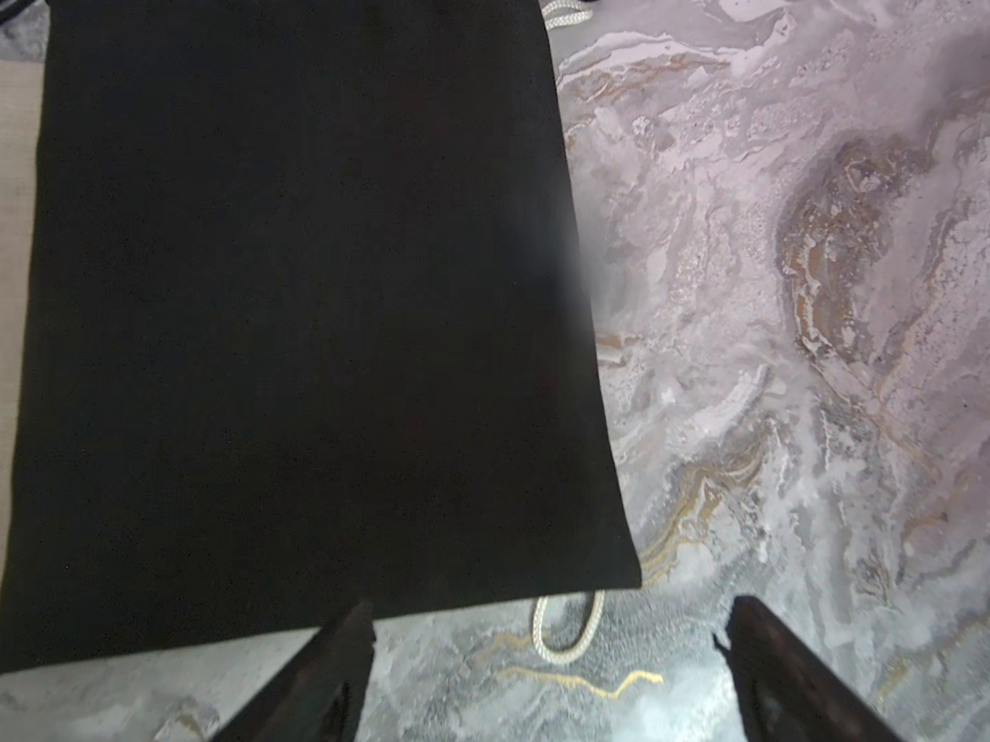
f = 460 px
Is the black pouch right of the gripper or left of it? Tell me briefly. My answer: left.
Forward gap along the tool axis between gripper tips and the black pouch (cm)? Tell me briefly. Looks like 9.8 centimetres.
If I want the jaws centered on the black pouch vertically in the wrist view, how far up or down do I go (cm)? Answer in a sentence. The black pouch is 3.1 centimetres up.
